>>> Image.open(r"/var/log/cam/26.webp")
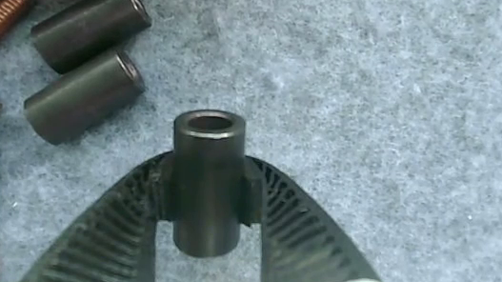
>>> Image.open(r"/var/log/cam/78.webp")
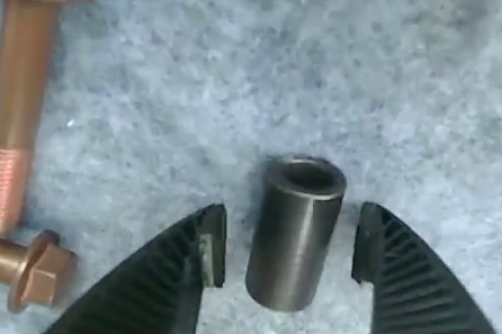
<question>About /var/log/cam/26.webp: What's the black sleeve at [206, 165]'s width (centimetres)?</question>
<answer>1.9</answer>
